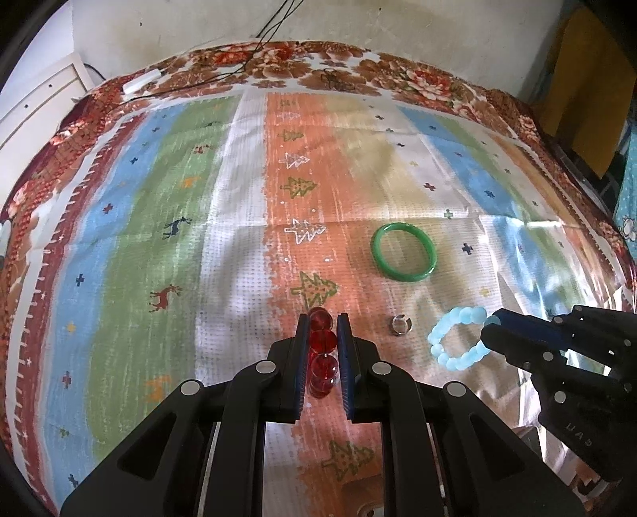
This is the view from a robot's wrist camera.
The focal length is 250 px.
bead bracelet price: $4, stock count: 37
[request] For this image, determine the depth of the striped patterned bedspread at (198, 238).
[reply] 8.8 in
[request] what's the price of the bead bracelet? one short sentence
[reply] The bead bracelet costs $4.
[request] How much deeper does the surface at (249, 137) sit in the image than the surface at (235, 369)?
[reply] 6.7 in
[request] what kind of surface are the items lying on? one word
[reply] Bed
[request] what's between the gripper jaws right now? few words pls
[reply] Shiny red beads
[request] Note to self: check how much farther the surface at (236, 318) is from the camera than the surface at (210, 395).
[reply] 4.8 in
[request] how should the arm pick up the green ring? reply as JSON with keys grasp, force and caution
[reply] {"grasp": "pinch the rim with one jaw inside the ring and one outside", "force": "light", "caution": "may be brittle, and avoid snagging the cloth"}
